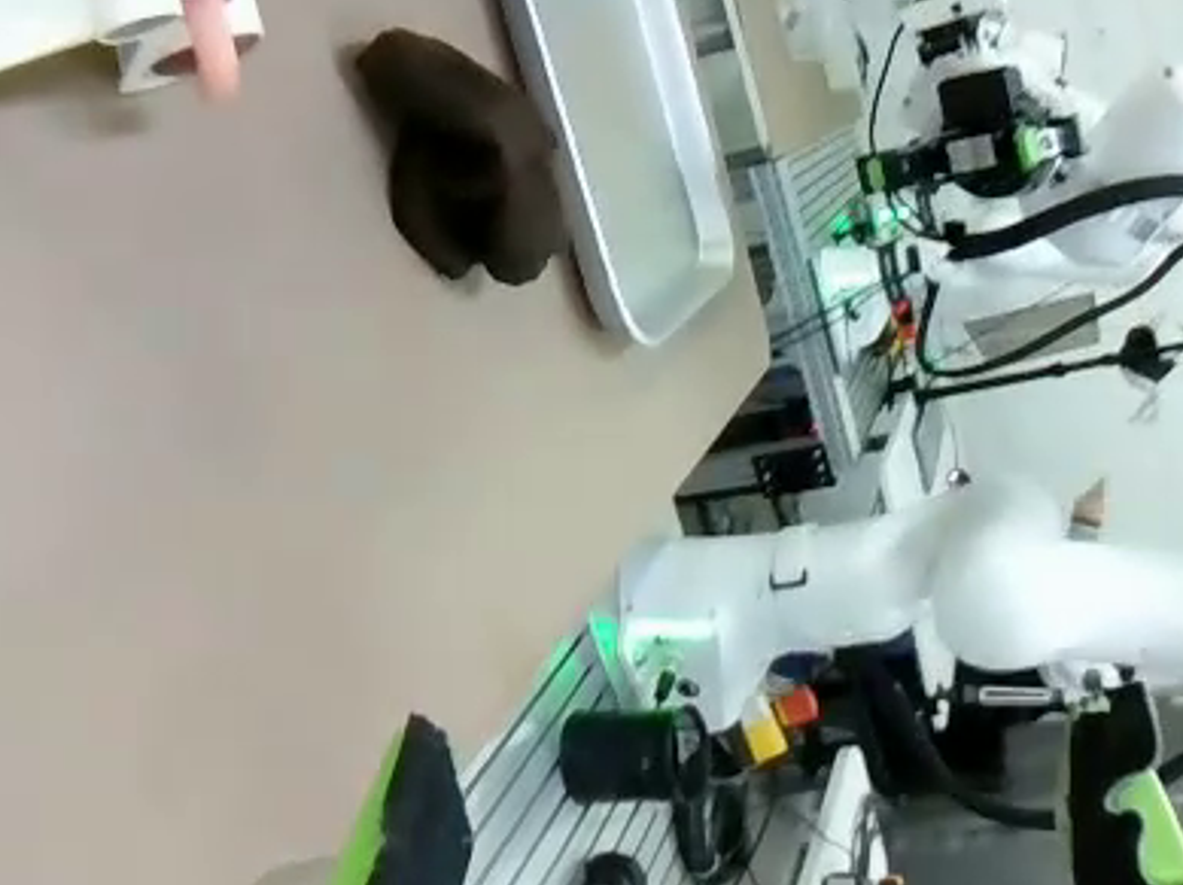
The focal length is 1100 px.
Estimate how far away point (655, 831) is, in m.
0.96
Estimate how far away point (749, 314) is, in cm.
103.2
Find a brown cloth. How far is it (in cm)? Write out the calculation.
Position in the image: (472, 187)
Edge pixels: (441, 43), (496, 277)
Size in pixels = √((496 − 441)² + (277 − 43)²) = 240 px
Real size ≈ 12.1 cm
Depth = focal length × real size / size in pixels = 1100 × 12.1 / 240 = 55.5 cm
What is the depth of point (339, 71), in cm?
49.0
